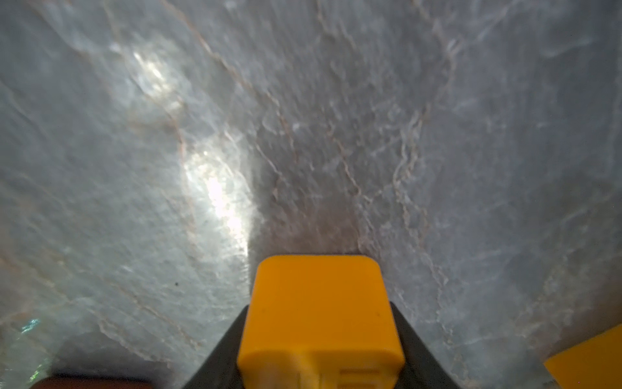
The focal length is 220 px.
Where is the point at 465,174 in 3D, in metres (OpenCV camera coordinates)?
(0.049, -0.005, 0.070)

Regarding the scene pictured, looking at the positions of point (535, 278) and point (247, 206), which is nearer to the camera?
point (247, 206)

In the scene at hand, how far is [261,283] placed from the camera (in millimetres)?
73

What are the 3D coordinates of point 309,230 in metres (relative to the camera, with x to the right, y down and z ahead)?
(-0.001, 0.013, 0.079)

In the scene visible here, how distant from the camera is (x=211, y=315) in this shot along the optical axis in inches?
3.99

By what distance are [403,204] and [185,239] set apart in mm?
78

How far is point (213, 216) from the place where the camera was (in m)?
0.074

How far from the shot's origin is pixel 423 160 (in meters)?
0.067

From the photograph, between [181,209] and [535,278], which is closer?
[181,209]

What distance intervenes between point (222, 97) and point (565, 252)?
5.58 inches

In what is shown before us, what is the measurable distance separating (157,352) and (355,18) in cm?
16.3

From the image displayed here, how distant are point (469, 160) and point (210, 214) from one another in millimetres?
85

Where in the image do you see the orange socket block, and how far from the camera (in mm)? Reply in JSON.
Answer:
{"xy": [319, 313], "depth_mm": 67}

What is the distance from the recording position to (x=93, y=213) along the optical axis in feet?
0.234

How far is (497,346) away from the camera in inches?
5.11

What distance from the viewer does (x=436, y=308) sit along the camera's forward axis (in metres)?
0.107

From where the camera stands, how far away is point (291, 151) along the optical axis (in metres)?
0.064

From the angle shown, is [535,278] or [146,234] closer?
[146,234]
